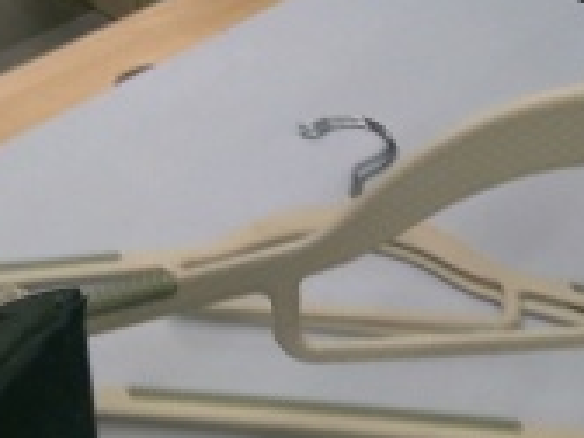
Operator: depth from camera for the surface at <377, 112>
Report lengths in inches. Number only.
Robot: 17.3
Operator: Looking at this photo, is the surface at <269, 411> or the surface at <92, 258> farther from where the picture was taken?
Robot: surface at <92, 258>
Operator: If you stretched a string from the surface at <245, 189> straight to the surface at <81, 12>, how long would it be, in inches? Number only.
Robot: 62.2
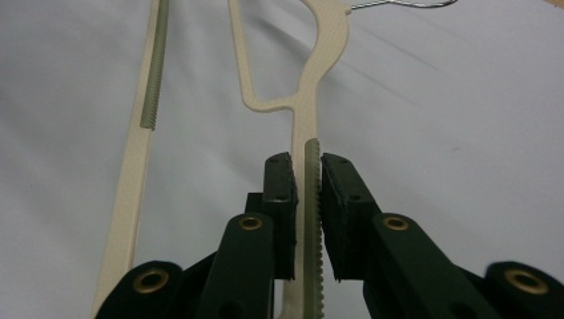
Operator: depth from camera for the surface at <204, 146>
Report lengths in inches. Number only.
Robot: 7.5
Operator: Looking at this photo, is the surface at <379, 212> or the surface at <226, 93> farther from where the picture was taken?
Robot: surface at <226, 93>
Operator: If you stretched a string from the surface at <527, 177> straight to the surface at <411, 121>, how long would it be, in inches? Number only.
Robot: 3.3
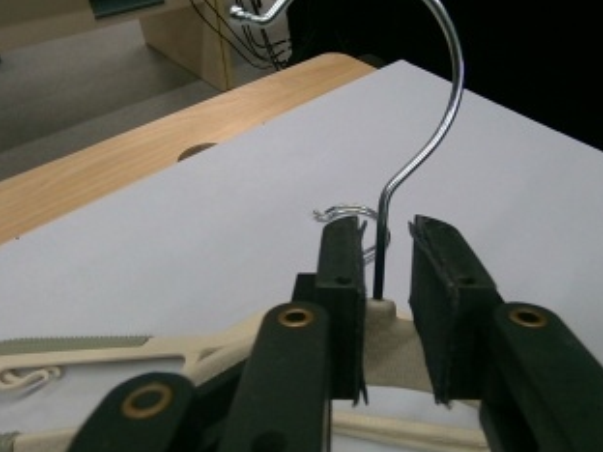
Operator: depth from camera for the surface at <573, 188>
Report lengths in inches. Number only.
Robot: 12.3
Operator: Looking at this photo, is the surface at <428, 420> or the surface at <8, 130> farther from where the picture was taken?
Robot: surface at <8, 130>
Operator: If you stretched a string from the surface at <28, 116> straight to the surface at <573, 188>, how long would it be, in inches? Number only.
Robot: 65.7
